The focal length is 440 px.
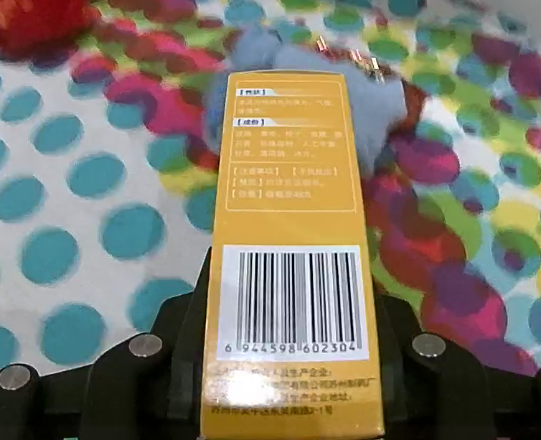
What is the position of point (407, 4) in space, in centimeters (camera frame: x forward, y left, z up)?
(23.7, -8.3, 12.9)

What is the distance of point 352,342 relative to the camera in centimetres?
7.2

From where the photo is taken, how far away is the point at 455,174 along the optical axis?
7.19 inches

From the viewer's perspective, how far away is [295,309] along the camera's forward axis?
0.246 feet

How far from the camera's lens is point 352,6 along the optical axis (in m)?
0.248

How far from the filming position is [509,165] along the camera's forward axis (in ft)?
0.611

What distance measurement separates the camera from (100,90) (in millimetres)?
198

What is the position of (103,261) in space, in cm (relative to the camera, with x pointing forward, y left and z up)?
(15.0, 5.9, -1.6)

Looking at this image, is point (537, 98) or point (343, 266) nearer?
point (343, 266)

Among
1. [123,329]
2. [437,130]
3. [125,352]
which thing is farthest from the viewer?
[437,130]

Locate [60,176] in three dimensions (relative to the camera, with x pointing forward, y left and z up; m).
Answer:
(0.170, 0.087, 0.016)

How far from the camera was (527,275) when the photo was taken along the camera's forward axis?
0.155 meters

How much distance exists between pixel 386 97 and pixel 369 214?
0.148 feet

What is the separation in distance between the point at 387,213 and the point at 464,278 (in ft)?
0.130

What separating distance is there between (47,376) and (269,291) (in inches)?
1.87

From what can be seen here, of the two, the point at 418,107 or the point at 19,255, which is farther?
the point at 418,107

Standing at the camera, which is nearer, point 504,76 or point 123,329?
point 123,329

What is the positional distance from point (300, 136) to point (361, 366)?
0.050 m

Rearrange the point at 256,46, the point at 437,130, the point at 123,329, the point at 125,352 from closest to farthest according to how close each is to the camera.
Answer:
the point at 125,352, the point at 123,329, the point at 256,46, the point at 437,130

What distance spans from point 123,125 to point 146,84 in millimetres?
29

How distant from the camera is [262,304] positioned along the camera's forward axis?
0.075 meters

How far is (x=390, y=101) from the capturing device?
15.6 centimetres

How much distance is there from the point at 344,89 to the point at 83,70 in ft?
0.535
